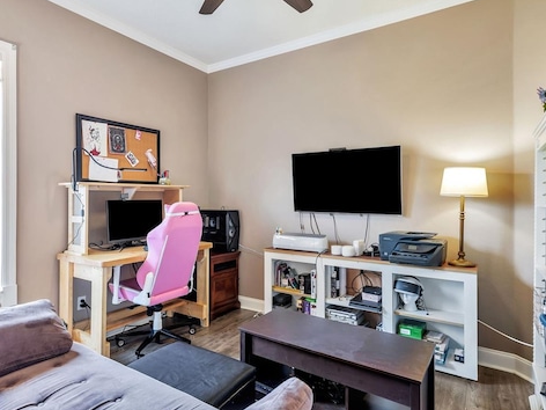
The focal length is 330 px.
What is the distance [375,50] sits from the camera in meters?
3.01

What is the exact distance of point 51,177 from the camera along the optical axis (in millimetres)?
2455

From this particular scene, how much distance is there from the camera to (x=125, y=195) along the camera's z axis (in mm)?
2999

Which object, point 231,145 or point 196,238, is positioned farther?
point 231,145

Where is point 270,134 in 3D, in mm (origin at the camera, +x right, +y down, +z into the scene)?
(-43, -758, 3575)

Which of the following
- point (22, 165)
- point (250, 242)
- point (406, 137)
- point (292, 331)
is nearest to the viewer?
point (292, 331)

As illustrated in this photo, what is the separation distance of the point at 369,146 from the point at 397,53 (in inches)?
32.1

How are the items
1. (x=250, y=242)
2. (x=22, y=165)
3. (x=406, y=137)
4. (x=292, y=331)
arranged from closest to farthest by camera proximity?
(x=292, y=331)
(x=22, y=165)
(x=406, y=137)
(x=250, y=242)

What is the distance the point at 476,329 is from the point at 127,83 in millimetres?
3417

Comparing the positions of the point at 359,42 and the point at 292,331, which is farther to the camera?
the point at 359,42

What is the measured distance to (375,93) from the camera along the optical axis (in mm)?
3024

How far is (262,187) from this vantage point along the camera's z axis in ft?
11.9

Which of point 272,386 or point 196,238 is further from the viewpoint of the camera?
point 196,238

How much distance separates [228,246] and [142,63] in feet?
6.71

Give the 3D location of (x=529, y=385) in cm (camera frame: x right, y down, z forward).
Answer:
(168, 118, 239)

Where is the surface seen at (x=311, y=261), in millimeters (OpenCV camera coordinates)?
(329, 490, 3001)

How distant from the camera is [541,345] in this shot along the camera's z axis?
2.06 meters

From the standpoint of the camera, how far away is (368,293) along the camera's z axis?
111 inches

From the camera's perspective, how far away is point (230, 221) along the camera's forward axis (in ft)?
11.8

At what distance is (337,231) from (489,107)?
1551 mm

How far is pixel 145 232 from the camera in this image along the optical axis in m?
2.99

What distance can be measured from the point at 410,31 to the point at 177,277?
279 centimetres

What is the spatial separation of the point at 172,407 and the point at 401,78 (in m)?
2.88
